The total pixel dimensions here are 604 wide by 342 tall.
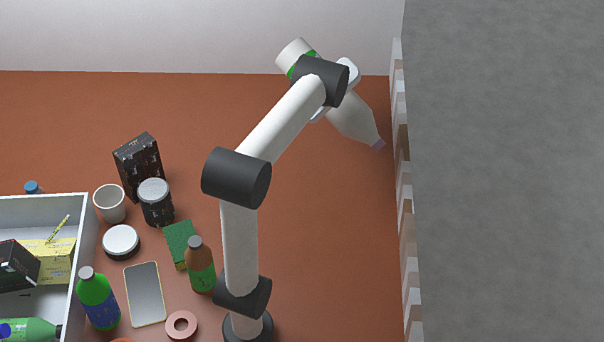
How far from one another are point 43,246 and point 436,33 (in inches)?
89.17

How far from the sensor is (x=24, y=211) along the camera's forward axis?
5.736 ft

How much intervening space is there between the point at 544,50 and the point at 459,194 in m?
0.938

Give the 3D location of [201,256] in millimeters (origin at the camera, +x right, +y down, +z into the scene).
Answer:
(-212, 179, 1578)

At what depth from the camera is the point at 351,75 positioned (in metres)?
1.556

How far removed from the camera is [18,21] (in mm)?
2005

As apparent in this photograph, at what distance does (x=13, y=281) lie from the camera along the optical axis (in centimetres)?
157.2

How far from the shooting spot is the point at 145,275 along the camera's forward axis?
1.704 metres

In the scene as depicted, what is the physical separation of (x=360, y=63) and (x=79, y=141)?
78.6 centimetres

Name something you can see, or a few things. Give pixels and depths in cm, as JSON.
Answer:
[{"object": "cup", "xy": [109, 200], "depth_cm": 181.4}, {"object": "bottle", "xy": [200, 266], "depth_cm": 158.6}]

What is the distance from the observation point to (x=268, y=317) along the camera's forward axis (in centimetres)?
160.3

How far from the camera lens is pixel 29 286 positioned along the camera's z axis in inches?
62.75

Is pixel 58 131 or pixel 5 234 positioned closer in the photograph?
pixel 5 234

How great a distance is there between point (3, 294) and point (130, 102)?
632mm

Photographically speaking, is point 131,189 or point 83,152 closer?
point 131,189

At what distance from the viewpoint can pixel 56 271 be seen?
1644mm

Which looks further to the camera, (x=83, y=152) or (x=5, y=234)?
(x=83, y=152)

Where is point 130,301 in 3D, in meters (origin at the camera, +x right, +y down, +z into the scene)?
(-0.379, 0.289, 1.662)
